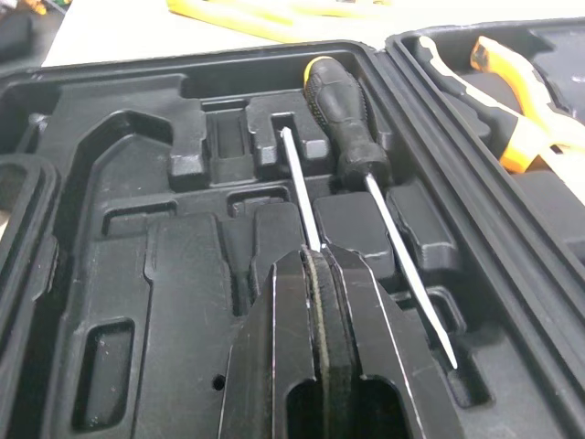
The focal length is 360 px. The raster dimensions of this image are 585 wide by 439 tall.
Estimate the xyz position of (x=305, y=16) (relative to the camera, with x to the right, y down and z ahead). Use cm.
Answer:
(1.1, -16.4, 28.3)

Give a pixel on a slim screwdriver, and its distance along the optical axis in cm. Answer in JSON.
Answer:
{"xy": [298, 183], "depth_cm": 13.8}

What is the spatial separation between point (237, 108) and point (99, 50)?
0.14 metres

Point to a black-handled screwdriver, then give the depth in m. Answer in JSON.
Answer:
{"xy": [344, 127], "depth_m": 0.153}

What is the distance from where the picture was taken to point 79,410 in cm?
9.9

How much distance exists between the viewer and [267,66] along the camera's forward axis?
7.42 inches

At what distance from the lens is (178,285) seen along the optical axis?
109mm

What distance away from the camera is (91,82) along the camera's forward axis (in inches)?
7.12

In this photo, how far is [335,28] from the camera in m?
0.27

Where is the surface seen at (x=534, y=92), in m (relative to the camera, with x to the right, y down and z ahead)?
(0.109, -0.058, 0.159)

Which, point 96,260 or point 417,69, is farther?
point 417,69

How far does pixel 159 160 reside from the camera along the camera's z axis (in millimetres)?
162

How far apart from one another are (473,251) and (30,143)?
0.20m

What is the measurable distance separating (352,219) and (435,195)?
0.03 m

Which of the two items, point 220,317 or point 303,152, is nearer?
point 220,317

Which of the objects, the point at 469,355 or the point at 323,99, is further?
the point at 323,99

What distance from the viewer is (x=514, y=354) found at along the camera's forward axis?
92 millimetres

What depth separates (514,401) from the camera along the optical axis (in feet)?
0.28

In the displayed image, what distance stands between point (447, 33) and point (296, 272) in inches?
7.19
